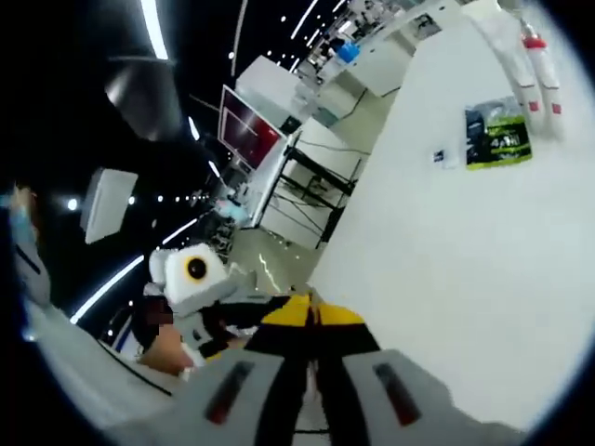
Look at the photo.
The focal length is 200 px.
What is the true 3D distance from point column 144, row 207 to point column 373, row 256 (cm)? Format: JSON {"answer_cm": 468.4}
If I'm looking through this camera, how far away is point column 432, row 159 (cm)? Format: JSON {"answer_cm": 28.3}
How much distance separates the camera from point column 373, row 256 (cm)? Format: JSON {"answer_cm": 31.0}
